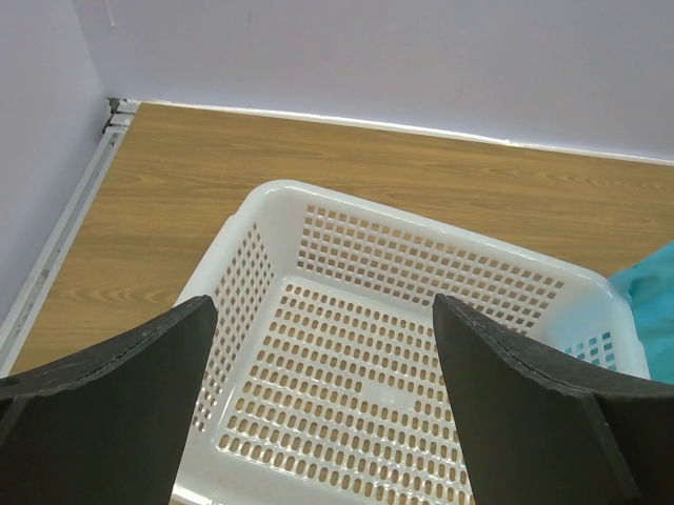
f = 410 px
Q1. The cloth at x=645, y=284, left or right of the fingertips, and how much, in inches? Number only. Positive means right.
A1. 10.5

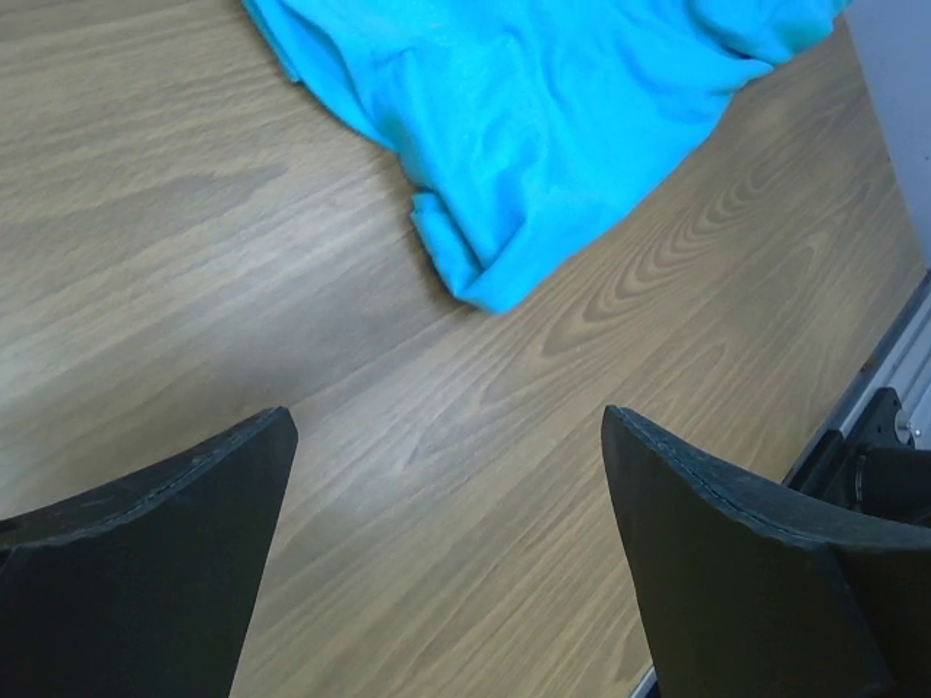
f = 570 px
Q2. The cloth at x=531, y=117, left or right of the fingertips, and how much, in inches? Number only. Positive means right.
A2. 1.4

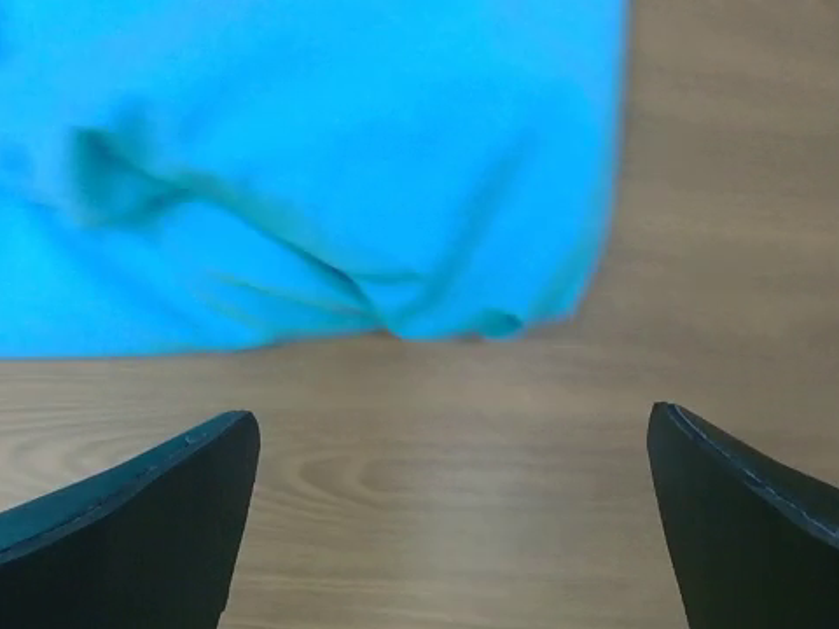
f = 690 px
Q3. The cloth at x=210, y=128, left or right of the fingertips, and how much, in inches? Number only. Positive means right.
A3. -2.9

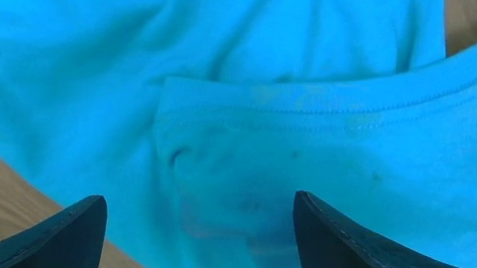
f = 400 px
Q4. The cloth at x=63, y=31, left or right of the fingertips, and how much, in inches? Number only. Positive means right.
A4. -2.3

